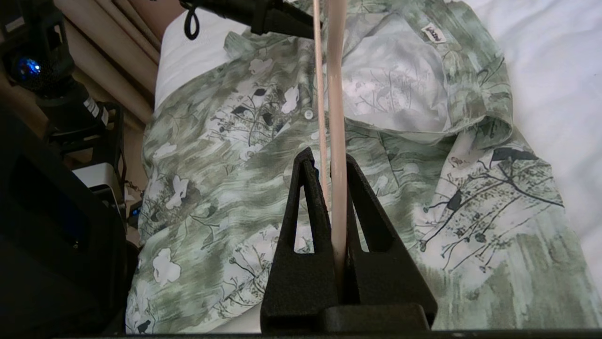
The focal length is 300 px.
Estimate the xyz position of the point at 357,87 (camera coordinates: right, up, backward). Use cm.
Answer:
(7.3, 10.8, -39.0)

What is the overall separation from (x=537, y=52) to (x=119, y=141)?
690 millimetres

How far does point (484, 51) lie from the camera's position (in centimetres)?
32.7

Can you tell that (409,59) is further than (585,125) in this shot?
Yes

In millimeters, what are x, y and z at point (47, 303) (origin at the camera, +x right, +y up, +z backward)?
(-293, -153, -344)

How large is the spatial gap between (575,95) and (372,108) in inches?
7.40

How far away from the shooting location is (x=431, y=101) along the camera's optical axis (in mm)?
328

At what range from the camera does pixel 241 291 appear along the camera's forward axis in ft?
0.88

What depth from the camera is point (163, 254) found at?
1.173 ft

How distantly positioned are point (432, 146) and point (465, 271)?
12.0 cm

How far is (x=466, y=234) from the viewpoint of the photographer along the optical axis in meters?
0.24

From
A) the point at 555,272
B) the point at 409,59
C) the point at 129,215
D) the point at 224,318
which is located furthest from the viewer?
the point at 129,215

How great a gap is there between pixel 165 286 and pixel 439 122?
346 millimetres

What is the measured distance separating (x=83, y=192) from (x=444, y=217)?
1.513ft

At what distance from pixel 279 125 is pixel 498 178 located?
0.880 feet

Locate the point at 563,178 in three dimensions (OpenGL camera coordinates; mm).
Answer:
(209, -6, -237)

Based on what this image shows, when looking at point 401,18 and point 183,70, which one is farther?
point 183,70

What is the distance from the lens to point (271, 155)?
366mm

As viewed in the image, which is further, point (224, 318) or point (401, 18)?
point (401, 18)

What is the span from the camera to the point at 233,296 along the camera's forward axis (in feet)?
0.89

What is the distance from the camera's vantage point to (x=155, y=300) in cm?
33.9

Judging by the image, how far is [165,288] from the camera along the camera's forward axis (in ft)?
1.12

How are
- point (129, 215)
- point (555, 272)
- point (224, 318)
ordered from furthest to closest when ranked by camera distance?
point (129, 215) > point (224, 318) > point (555, 272)
